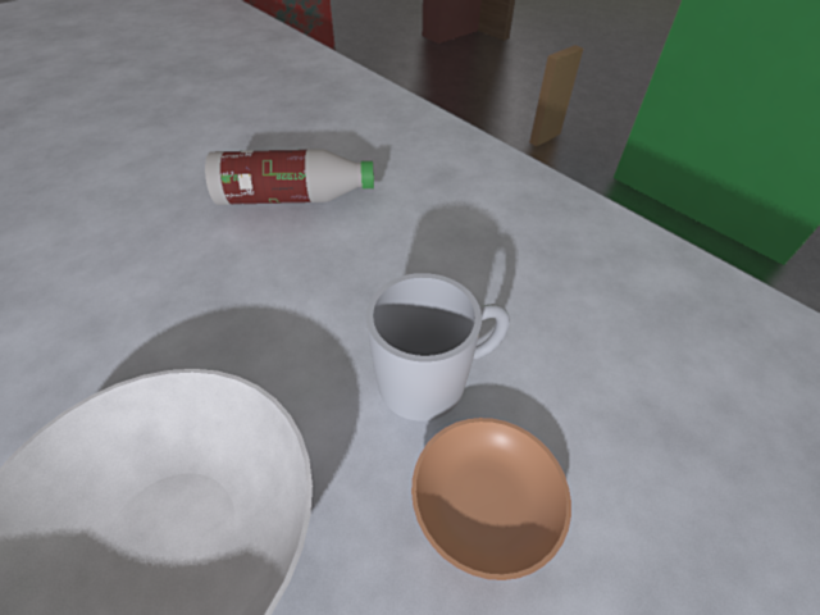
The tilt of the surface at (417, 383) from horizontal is 88 degrees.
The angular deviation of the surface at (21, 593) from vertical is 47 degrees.
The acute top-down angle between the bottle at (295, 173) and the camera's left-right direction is 3 degrees.
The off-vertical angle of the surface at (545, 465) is 38 degrees.
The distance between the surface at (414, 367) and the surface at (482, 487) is 100 mm.
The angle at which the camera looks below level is 49 degrees.
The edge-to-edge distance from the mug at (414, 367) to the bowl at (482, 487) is 16 mm.
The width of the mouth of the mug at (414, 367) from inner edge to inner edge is 68 mm.
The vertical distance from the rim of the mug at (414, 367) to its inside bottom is 81 mm.
